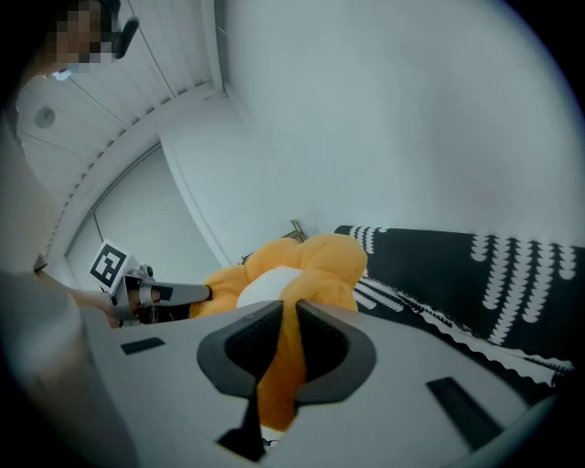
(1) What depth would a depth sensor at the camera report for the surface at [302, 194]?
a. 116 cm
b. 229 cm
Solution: a
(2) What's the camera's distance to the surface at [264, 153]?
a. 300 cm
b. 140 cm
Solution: b
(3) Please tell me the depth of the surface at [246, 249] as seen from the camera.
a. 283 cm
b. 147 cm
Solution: b
